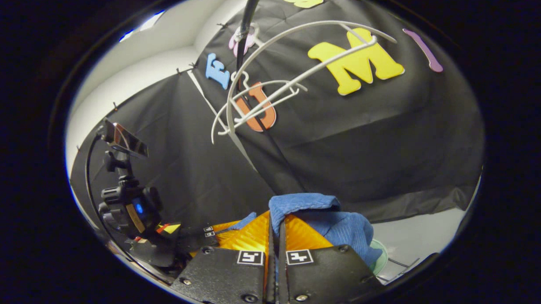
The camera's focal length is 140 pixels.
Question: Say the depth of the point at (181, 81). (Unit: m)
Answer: 0.932 metres

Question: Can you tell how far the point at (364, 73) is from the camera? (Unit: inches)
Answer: 15.3 inches

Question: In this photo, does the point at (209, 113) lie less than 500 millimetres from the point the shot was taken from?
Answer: nope

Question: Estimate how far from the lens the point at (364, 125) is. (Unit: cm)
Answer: 51.5 centimetres

